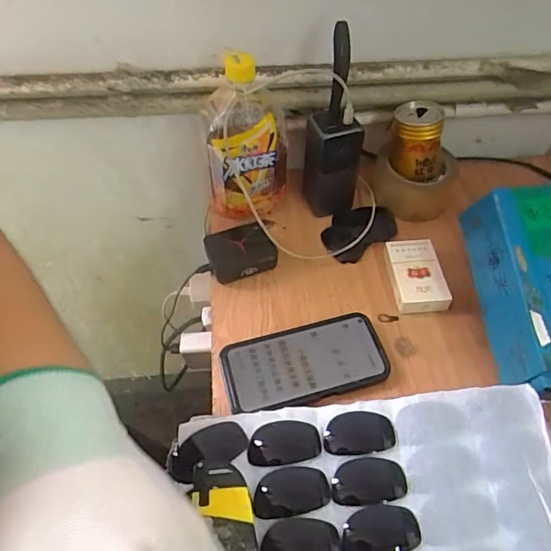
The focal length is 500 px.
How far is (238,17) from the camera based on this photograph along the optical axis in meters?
0.545

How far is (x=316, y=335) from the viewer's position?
531mm

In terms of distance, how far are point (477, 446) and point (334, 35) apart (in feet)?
1.426

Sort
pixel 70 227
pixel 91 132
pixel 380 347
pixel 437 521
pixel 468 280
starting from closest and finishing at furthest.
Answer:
pixel 437 521
pixel 380 347
pixel 468 280
pixel 91 132
pixel 70 227

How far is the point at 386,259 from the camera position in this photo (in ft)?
1.978

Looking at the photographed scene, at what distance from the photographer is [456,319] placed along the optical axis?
55.7 centimetres

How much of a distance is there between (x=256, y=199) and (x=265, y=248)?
2.60 inches

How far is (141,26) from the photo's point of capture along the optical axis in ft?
1.794

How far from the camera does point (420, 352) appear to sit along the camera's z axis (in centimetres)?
53.8

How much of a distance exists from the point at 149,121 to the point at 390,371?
422mm

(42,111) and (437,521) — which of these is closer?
(437,521)

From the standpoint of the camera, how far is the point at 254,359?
1.692 feet

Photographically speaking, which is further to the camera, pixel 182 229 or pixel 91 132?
pixel 182 229

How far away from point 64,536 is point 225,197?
1.516 ft

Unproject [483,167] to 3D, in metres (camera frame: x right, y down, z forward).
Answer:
(0.304, -0.157, 0.717)

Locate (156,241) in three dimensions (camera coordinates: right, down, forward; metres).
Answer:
(-0.196, -0.057, 0.840)

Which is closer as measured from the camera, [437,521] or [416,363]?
[437,521]

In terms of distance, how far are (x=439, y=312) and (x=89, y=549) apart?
46.4 centimetres

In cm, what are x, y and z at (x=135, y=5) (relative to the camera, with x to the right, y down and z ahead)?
(-14.7, -28.3, 52.8)

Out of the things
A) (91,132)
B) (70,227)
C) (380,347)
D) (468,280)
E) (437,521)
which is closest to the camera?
(437,521)

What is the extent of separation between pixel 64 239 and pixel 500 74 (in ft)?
2.179

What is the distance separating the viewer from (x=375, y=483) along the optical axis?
0.400 meters

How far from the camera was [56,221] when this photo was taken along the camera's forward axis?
76.7cm
